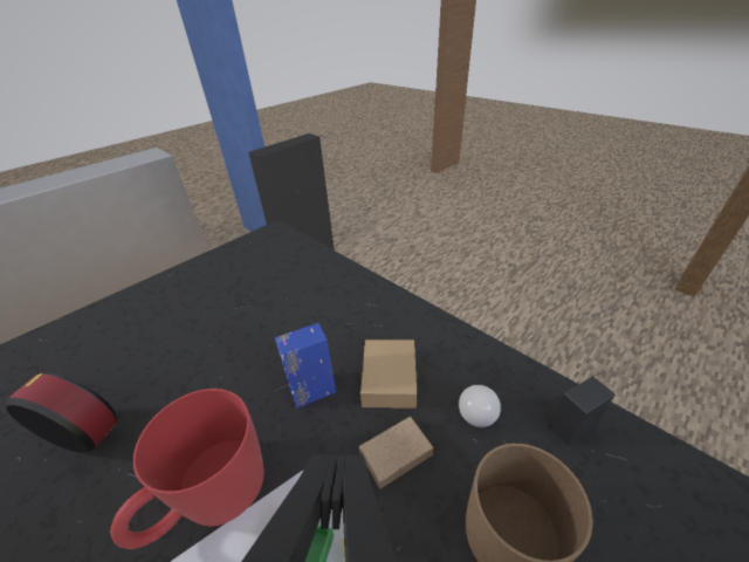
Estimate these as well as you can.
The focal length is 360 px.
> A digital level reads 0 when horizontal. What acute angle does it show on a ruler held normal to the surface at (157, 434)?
2°
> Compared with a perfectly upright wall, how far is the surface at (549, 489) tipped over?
1°
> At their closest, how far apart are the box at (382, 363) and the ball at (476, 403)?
43mm
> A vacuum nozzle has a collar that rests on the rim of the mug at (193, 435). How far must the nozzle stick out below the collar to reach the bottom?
74mm
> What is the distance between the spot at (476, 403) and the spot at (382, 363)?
108mm
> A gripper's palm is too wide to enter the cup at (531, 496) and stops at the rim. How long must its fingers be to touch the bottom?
67mm
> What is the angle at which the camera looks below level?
38°
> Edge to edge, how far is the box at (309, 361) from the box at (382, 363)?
30mm
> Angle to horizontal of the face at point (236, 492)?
85°
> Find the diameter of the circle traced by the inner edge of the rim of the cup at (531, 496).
73mm
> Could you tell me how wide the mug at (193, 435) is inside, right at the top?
82mm
